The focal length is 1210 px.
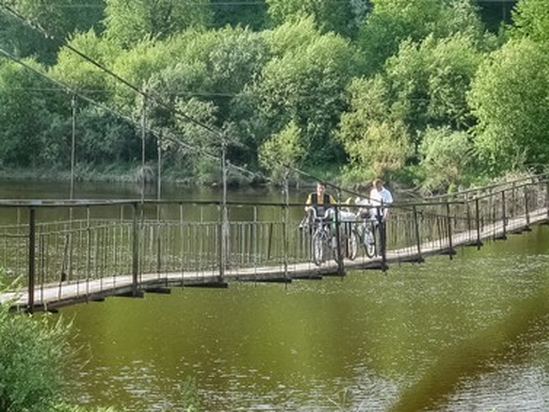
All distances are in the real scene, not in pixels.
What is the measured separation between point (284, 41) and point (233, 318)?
26.1 metres

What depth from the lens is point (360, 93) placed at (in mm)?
40222

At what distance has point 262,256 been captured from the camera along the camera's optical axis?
2283cm

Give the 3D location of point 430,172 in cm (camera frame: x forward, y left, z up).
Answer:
(3693, -474, 103)

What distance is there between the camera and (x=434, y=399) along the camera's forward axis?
13660mm

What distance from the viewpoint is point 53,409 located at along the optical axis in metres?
8.67

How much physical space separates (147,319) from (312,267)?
4139 mm

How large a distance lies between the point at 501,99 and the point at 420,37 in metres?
9.22

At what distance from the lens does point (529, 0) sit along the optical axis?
47000 millimetres

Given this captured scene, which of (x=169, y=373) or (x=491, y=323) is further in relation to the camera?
(x=491, y=323)

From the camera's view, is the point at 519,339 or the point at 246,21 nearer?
the point at 519,339

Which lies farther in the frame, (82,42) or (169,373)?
(82,42)

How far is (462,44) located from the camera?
136ft

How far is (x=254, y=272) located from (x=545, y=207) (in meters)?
10.2

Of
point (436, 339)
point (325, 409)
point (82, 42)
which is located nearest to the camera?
point (325, 409)

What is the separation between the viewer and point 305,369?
48.5 feet

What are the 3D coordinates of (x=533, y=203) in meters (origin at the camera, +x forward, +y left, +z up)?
(25.38, -5.40, 0.07)

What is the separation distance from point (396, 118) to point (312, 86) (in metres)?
3.27

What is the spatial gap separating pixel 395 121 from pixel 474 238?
21539 mm

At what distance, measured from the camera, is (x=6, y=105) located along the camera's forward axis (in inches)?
1561

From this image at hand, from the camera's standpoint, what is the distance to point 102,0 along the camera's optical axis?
54.5m

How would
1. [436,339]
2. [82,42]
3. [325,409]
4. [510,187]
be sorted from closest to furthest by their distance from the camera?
[325,409], [436,339], [510,187], [82,42]

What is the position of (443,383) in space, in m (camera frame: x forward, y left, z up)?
(14.40, -1.99, -2.10)
